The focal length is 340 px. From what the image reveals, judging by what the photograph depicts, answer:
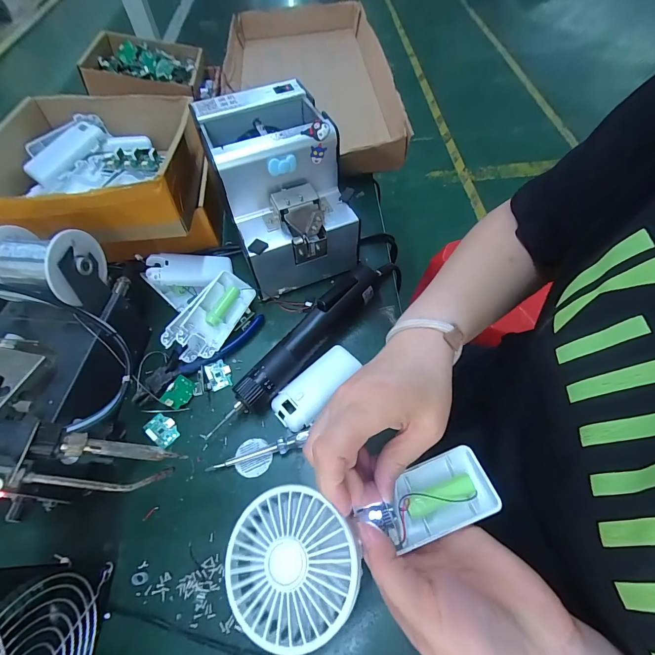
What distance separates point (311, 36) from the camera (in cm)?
80.9

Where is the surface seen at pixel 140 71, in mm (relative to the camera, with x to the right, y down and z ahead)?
(-284, -389, 520)

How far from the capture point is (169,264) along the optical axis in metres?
0.393

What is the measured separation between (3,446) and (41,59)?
1.102 m

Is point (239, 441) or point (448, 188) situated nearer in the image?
point (239, 441)

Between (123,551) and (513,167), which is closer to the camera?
(123,551)

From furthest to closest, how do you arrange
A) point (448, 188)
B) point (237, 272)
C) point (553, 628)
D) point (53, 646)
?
point (448, 188) → point (237, 272) → point (53, 646) → point (553, 628)

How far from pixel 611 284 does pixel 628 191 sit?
0.062m

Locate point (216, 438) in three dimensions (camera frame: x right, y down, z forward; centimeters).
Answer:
(-10.6, 10.6, 32.7)

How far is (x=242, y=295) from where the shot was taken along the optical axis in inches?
15.13

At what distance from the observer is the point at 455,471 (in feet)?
0.820

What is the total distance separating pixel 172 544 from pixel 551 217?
413 millimetres

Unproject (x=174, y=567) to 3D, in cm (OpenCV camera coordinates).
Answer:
(-12.3, 19.3, 27.5)

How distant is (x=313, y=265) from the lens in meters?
0.393

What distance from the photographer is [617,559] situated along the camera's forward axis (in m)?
0.173

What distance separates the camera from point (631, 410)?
18.9cm

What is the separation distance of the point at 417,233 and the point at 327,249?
117.0 centimetres

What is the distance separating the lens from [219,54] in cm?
91.4

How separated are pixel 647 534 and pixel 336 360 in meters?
0.244

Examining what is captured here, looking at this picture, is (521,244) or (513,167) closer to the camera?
(521,244)

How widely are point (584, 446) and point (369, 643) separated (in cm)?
20.2

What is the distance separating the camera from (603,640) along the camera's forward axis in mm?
182

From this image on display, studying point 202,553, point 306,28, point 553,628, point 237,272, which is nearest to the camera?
point 553,628
